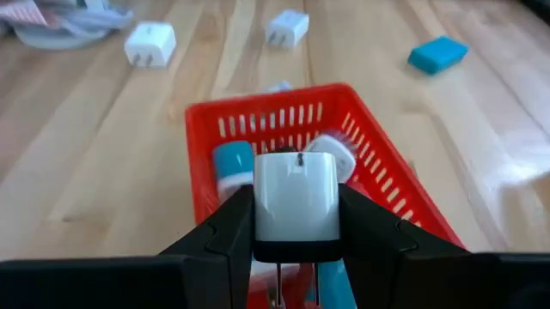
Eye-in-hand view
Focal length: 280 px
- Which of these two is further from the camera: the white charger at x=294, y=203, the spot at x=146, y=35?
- the spot at x=146, y=35
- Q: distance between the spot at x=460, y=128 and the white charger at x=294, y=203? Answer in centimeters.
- 23.6 centimeters
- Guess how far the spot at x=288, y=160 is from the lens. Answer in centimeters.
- 9.3 centimeters
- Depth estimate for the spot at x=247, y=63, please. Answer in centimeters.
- 30.8 centimeters
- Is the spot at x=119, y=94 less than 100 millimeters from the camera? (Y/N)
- N
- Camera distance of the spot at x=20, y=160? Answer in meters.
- 0.214 meters
